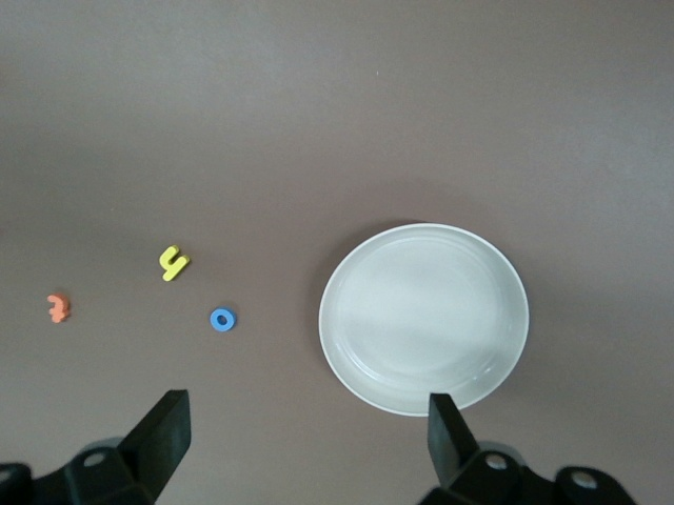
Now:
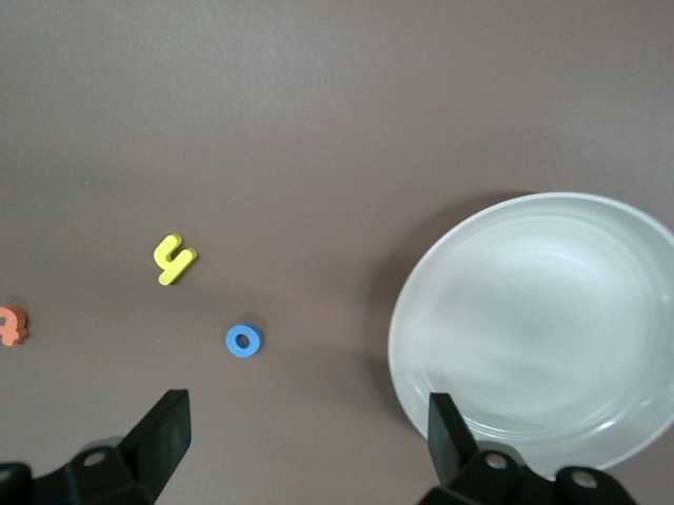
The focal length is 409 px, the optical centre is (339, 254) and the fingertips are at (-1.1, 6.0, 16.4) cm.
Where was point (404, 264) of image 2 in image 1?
[331, 267]
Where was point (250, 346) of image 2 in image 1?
[227, 323]
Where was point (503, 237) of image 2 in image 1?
[398, 250]
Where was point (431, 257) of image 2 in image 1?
[344, 264]
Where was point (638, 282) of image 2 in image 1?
[489, 281]
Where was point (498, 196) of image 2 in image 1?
[394, 222]
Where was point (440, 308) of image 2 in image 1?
[356, 298]
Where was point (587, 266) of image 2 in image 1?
[455, 270]
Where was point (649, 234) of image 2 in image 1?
[492, 253]
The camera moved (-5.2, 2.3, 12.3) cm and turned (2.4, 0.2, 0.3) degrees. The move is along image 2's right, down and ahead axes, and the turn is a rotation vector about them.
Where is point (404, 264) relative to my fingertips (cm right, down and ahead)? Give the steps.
Match in image 1: (331, 267)
Lens distortion: small
Without the rotation = (331, 267) rotated by (-2.4, -0.2, -0.3) degrees = (330, 284)
Shift in x = 330 - 404 = -74 px
Pixels from centre = 330 - 339 = -9 px
Depth = (focal length * move right - pixels from centre * move ahead) / shift = (409 * (-5.2) - (-9) * 12.3) / (-74) = (-2126.8 - (-110.7)) / (-74) = -2016.1 / (-74) = 27.2 cm
Right of the camera = (x - centre x) * depth / focal length = (404 - 339) * 27.2 / 409 = 4.3 cm
Down from the camera = (y - centre y) * depth / focal length = (264 - 254) * 27.2 / 409 = 0.7 cm
Offset = (right, down, depth) - fingertips = (4.3, 0.7, 27.2) - (-1.1, 6.0, 16.4) = (5.4, -5.3, 10.8) cm
Between the fingers? no
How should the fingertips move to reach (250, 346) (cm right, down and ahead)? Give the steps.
Match in image 1: (227, 323)
Lens distortion: small
Without the rotation = (227, 323) rotated by (-2.4, -0.2, -0.3) degrees = (225, 341)
Shift in x = 225 - 250 = -25 px
Pixels from centre = 225 - 339 = -114 px
Depth = (focal length * move right - pixels from centre * move ahead) / shift = (409 * (-5.2) - (-114) * 12.3) / (-25) = (-2126.8 - (-1402.2)) / (-25) = -724.6 / (-25) = 29.0 cm
Right of the camera = (x - centre x) * depth / focal length = (250 - 339) * 29.0 / 409 = -6.3 cm
Down from the camera = (y - centre y) * depth / focal length = (346 - 254) * 29.0 / 409 = 6.5 cm
Offset = (right, down, depth) - fingertips = (-6.3, 6.5, 29.0) - (-1.1, 6.0, 16.4) = (-5.2, 0.5, 12.6) cm
Between the fingers? no
